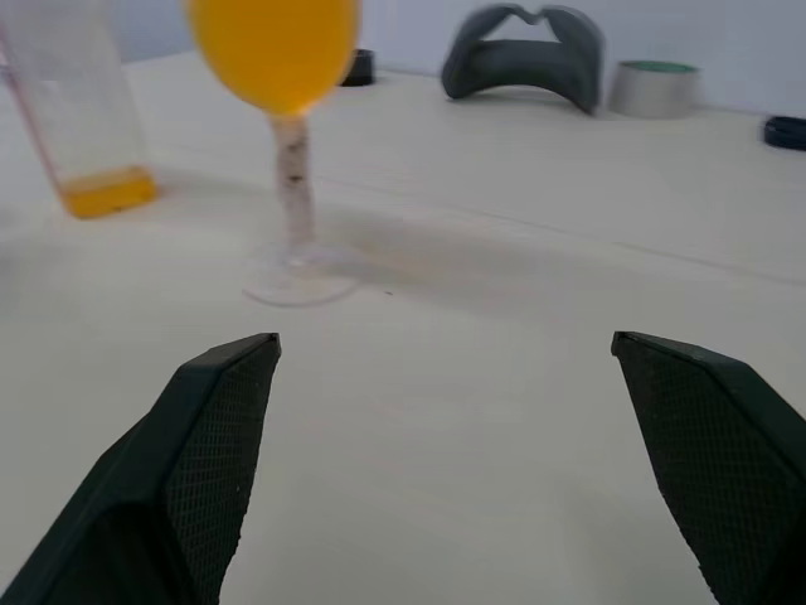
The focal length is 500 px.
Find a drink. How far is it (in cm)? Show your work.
Pixel: (281, 53)
Opposite edges: (205, 58), (350, 58)
Apparent span = 350 − 205 = 145 px
Actual span ≈ 5.7 cm
Depth = focal length × actual span / apparent span = 500 × 5.7 / 145 = 19.7 cm
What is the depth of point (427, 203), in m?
0.336
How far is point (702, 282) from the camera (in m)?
0.260
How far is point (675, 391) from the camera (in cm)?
8.1
